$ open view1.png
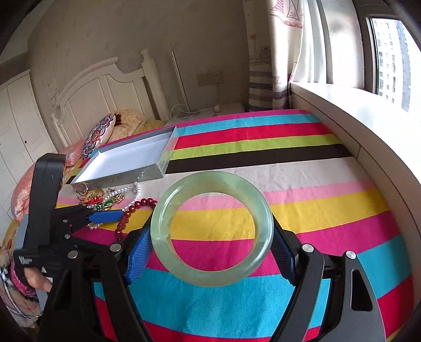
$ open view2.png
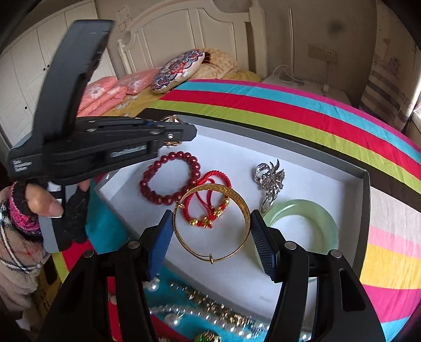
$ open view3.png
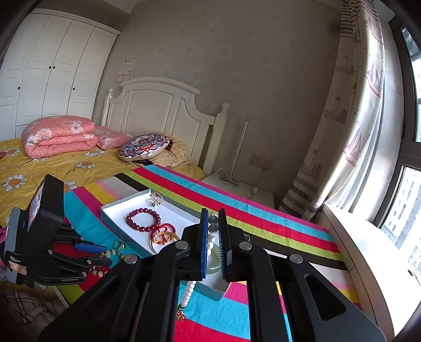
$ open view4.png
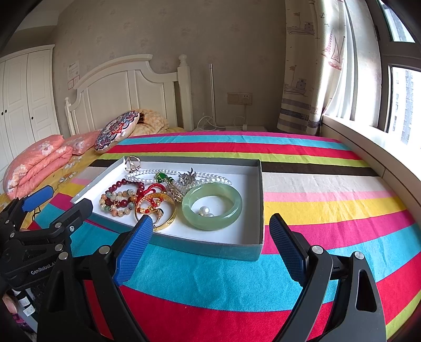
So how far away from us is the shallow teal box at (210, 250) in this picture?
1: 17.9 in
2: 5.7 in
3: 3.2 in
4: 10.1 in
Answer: 2
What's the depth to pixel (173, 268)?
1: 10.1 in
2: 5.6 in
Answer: 2
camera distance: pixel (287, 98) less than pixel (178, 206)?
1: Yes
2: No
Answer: 2
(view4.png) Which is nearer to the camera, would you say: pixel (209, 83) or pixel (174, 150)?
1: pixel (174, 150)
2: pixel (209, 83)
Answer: 1
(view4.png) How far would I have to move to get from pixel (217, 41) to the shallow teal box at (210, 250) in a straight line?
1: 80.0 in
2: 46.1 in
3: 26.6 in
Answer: 2
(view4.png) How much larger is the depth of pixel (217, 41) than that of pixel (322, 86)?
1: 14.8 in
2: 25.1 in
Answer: 1
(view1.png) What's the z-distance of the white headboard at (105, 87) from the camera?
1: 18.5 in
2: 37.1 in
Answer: 2
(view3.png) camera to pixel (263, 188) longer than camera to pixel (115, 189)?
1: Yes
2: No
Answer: 1
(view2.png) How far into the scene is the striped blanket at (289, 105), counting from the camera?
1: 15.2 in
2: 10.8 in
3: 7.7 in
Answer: 2
